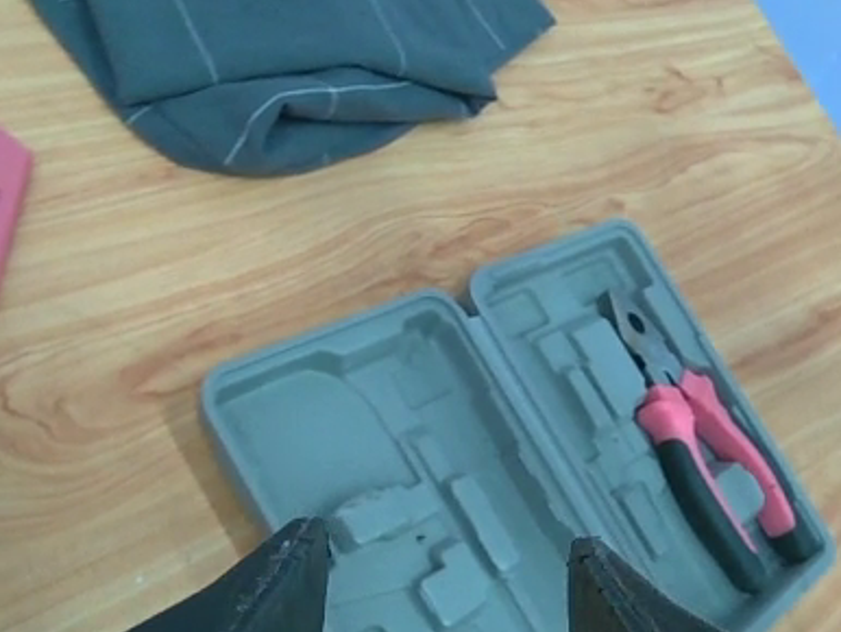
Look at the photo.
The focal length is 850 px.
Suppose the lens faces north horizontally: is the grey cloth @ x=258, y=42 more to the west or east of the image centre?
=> west
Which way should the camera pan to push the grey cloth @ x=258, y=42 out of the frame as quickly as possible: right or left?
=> right
